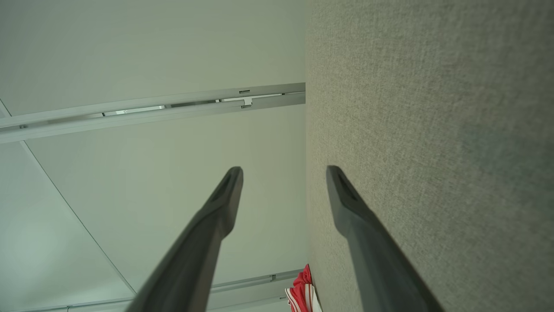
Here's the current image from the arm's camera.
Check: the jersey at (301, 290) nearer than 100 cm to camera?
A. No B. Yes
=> B
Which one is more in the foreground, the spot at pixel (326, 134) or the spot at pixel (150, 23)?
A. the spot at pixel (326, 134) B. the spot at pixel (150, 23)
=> A
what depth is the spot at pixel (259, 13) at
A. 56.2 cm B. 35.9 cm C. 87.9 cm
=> A
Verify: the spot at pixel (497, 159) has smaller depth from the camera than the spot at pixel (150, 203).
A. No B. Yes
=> B
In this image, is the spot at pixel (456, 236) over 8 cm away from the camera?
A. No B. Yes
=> B
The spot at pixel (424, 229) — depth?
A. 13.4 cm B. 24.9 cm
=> A
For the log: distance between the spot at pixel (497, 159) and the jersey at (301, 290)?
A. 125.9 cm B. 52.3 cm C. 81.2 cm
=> B
